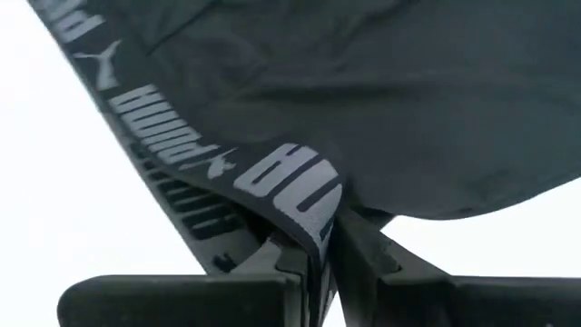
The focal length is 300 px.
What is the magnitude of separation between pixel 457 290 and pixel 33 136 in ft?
0.804

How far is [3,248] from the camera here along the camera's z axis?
7.44 inches

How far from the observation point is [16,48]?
0.628ft

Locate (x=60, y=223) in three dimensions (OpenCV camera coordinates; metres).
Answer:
(-0.150, 0.038, 0.190)

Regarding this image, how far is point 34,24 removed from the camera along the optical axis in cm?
19.5

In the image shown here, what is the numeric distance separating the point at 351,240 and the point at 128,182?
6.65 inches

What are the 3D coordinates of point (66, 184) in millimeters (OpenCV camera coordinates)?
(-146, 13, 189)

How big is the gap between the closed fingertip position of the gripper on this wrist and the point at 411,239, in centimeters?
11.1

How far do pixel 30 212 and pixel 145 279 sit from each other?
0.217 m

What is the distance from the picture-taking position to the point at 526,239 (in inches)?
7.43

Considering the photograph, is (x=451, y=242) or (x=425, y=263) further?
(x=451, y=242)

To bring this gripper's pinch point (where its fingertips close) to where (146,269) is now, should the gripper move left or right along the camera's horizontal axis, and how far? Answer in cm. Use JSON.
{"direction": "left", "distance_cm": 10.5}

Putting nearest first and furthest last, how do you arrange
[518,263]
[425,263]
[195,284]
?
1. [195,284]
2. [425,263]
3. [518,263]

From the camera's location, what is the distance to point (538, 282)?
0.035 m

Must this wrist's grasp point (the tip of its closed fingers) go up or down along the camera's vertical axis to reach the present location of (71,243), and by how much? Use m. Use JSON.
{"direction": "down", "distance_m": 0.033}

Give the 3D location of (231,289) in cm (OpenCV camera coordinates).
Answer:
(-0.7, 1.4, 3.4)

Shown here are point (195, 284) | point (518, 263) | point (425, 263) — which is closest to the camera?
point (195, 284)

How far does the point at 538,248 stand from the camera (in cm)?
18.8

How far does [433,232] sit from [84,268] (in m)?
0.229

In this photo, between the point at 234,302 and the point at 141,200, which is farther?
the point at 141,200

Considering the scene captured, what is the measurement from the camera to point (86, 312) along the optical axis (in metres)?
0.035

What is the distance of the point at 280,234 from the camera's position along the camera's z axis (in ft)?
0.251

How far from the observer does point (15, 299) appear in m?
0.189

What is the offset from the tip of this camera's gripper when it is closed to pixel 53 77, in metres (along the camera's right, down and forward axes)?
(-0.166, -0.075, 0.081)

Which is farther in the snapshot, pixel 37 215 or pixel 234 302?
pixel 37 215

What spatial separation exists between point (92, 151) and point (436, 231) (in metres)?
0.229
